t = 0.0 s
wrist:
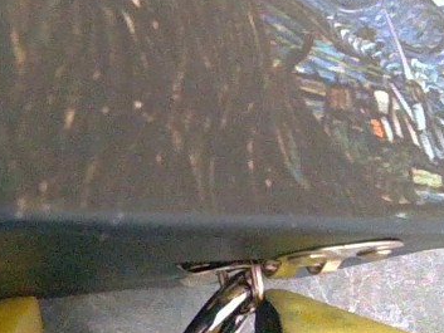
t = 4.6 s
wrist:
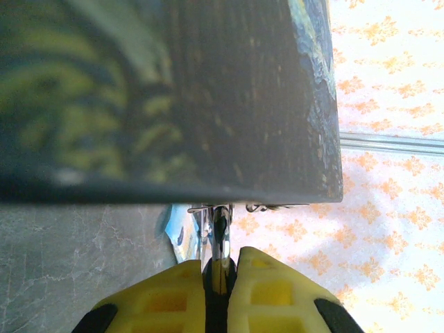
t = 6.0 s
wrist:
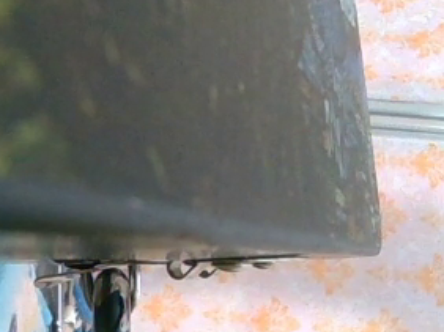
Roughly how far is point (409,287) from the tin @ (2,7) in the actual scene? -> About 76.6 cm.
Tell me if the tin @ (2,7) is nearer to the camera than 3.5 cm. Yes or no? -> No.
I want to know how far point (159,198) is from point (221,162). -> About 1.7 cm.
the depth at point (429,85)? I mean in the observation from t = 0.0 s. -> About 9.8 cm.
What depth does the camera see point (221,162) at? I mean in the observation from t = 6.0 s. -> About 8.1 cm.
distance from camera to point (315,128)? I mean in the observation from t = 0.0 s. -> About 7.1 cm.
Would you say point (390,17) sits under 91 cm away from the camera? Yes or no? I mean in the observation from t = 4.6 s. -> Yes.
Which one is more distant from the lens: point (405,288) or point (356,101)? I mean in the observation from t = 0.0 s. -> Point (405,288).
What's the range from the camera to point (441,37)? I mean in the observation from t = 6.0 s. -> About 70.2 cm.
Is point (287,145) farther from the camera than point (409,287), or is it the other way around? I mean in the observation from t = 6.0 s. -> Point (409,287).
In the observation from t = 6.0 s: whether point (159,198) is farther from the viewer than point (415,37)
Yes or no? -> No.
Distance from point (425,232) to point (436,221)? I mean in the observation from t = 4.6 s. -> About 4.3 cm.
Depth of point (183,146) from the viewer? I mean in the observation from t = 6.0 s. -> About 7.2 cm.
